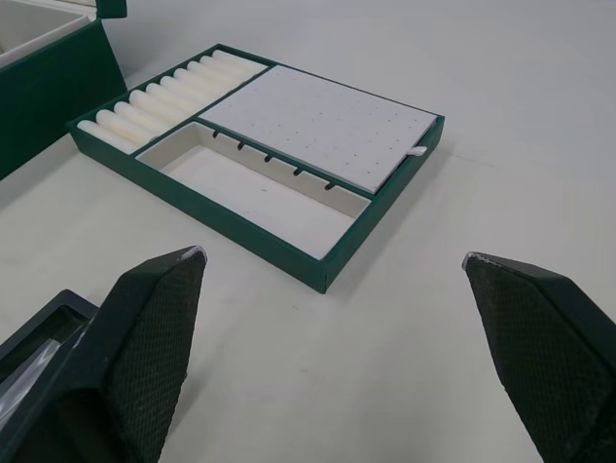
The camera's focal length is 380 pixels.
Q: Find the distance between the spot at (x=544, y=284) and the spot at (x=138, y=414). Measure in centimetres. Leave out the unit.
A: 7.8
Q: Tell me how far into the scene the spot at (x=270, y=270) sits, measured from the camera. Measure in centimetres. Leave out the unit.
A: 20.7
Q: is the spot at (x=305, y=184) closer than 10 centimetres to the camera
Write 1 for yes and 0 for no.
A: 0
